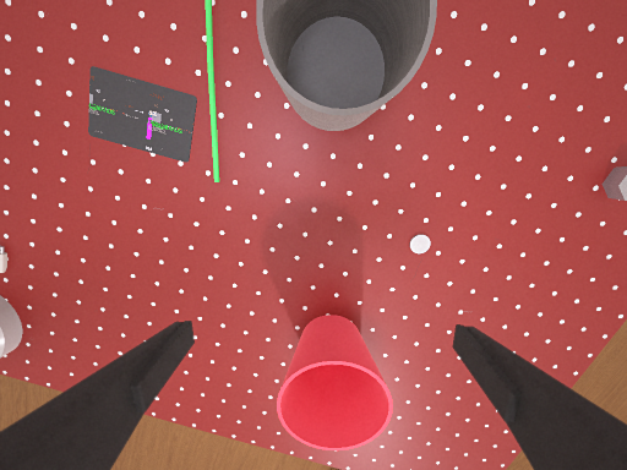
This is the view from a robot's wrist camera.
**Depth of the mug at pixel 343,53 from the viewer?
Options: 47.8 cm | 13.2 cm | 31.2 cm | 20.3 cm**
20.3 cm

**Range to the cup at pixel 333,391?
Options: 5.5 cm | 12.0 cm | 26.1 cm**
26.1 cm

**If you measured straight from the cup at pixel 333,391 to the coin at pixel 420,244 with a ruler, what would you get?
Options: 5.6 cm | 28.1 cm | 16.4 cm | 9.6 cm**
16.4 cm

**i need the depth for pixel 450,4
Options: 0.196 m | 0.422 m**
0.196 m

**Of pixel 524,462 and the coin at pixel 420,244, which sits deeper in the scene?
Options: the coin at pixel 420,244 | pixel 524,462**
pixel 524,462

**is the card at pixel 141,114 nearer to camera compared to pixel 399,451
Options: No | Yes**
Yes

